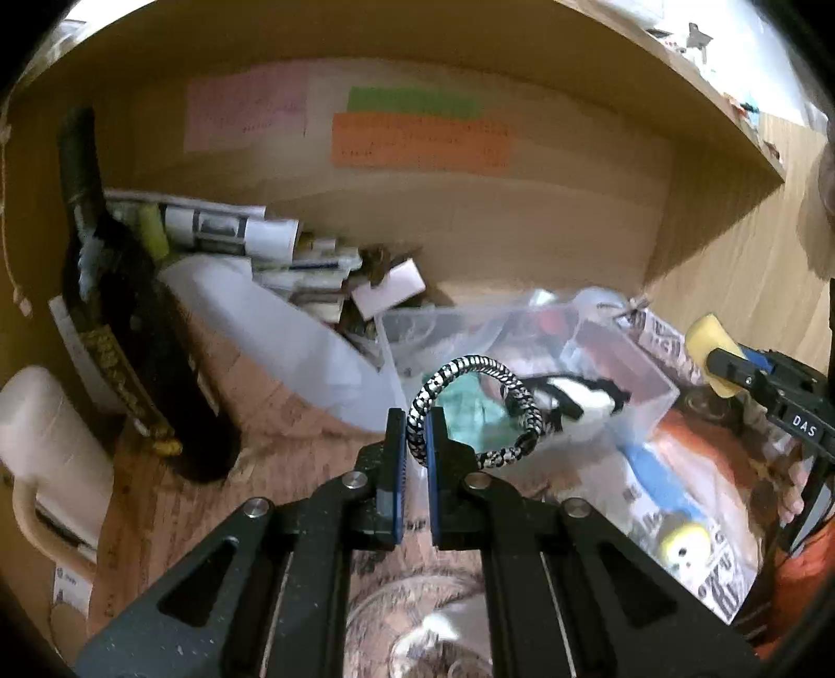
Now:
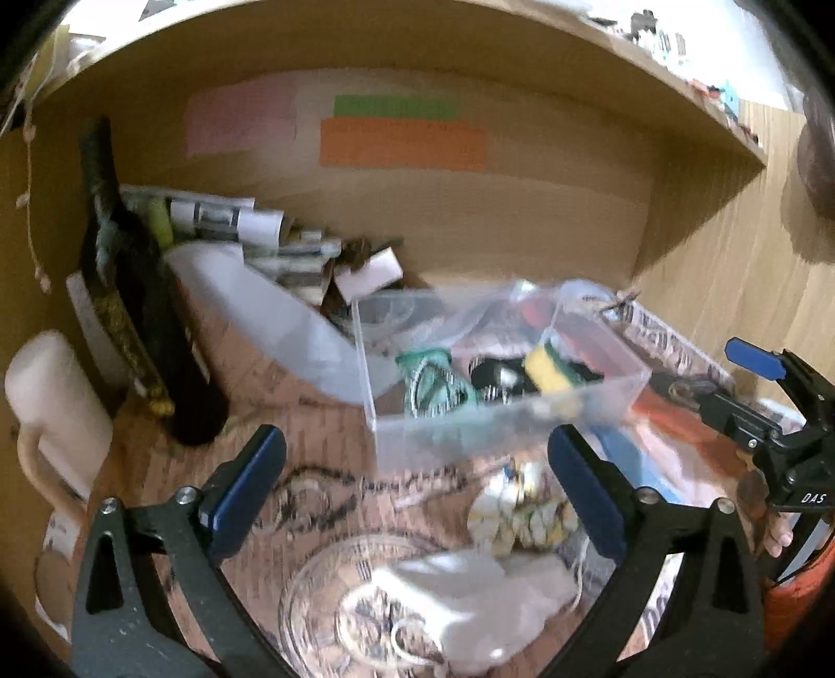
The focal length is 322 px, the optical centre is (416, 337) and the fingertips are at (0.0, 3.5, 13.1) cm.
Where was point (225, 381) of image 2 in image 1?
[236, 411]
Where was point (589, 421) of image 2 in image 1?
[618, 441]
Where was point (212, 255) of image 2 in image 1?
[216, 270]
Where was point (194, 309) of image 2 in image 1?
[198, 333]
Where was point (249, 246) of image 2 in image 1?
[257, 260]
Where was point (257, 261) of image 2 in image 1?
[266, 275]
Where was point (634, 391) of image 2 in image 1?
[662, 409]
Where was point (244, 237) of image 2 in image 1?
[252, 249]
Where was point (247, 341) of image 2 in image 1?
[259, 366]
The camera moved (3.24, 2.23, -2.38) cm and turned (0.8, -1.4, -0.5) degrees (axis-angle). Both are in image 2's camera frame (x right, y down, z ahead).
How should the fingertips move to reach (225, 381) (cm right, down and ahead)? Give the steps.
In image 1: (236, 411)
Lens distortion: too large to triangulate
Depth ~ 26.0 cm
Right of the camera ~ -17.8 cm
Down from the camera ~ 4.1 cm
Offset = (right, down, depth) - fingertips = (-17.8, 4.1, 26.0) - (0.0, 3.5, 13.1) = (-17.8, 0.6, 12.9) cm
Would the fingertips close on that exact spot? no
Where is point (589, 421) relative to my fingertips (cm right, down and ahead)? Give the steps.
In image 1: (618, 441)
Lens distortion: too large to triangulate
Depth ~ 26.1 cm
Right of the camera ~ 16.0 cm
Down from the camera ~ 7.8 cm
Offset = (right, down, depth) - fingertips = (16.0, 7.8, 26.1) - (0.0, 3.5, 13.1) = (16.0, 4.3, 13.0) cm
Would the fingertips close on that exact spot? no
